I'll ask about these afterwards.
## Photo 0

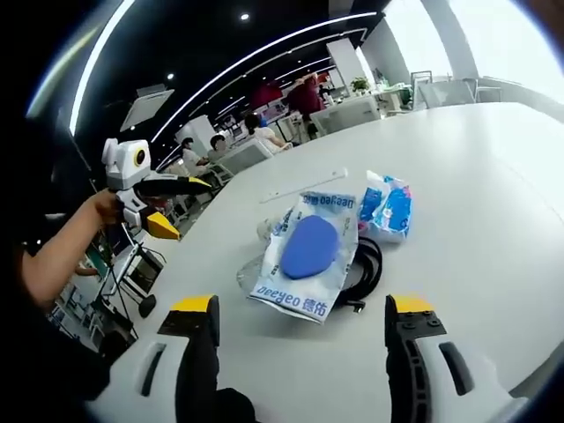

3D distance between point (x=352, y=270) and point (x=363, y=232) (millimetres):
65
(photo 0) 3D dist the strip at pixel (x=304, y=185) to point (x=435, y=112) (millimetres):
868
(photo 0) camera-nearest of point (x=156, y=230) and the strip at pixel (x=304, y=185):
point (x=156, y=230)
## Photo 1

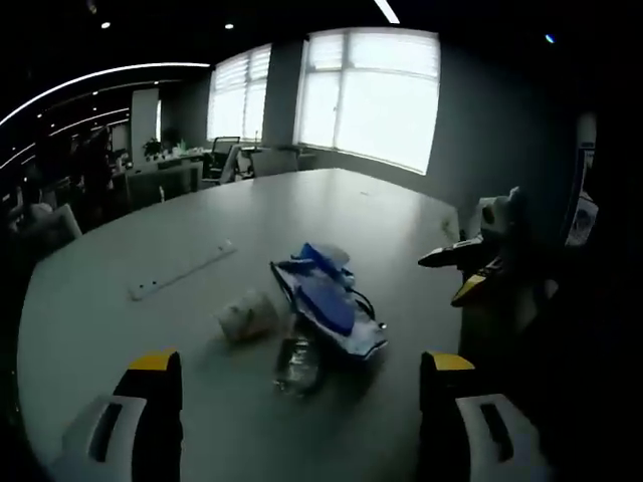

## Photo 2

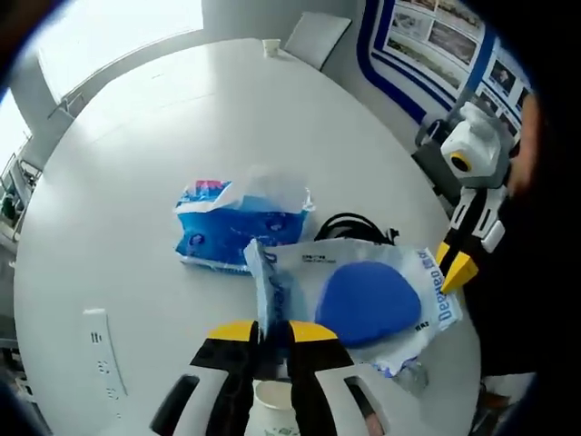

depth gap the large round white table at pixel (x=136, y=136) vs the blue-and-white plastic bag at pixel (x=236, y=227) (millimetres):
125
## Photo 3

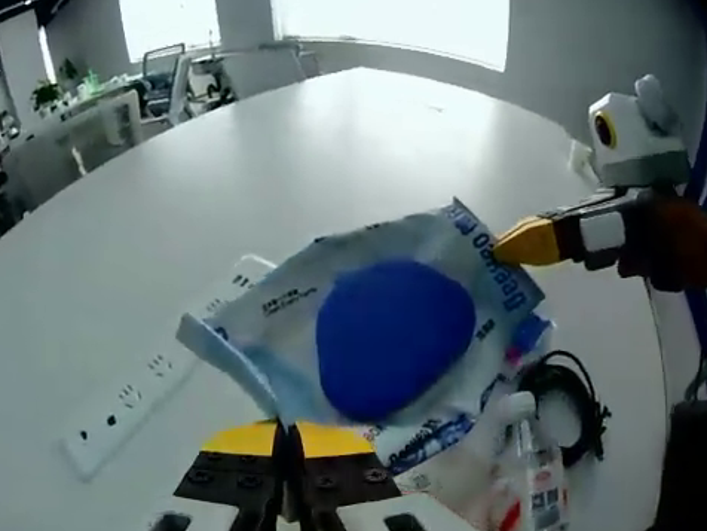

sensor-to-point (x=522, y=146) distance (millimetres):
661
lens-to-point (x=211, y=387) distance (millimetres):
242
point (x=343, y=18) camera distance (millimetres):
1732
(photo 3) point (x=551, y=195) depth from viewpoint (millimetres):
508
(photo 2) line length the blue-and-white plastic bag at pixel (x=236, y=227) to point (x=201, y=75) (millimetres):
606
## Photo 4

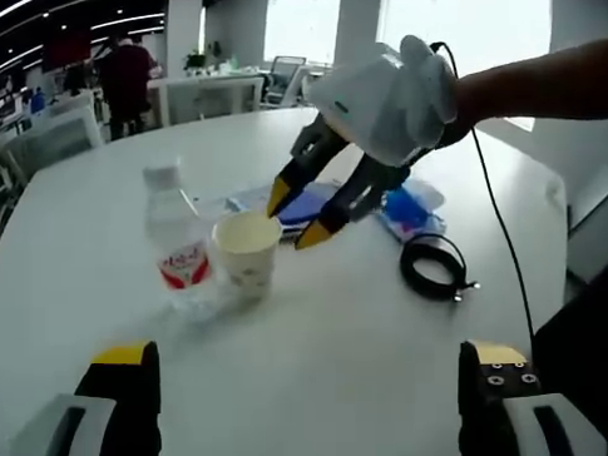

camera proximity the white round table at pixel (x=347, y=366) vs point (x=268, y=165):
white round table at pixel (x=347, y=366)
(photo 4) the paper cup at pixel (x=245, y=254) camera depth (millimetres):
254
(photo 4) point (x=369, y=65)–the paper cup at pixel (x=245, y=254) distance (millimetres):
195
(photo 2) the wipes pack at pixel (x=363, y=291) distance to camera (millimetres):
149
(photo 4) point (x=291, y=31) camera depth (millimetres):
3207
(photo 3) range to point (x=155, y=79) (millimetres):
2013
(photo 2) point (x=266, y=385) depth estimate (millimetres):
158
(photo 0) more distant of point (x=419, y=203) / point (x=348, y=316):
point (x=419, y=203)
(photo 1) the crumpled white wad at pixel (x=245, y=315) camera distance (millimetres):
304
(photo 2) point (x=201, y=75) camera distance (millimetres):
448
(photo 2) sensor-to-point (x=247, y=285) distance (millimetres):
205
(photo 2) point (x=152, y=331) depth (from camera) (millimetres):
178
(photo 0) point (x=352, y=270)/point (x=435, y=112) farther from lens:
point (x=435, y=112)
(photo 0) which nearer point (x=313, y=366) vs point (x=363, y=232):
point (x=313, y=366)
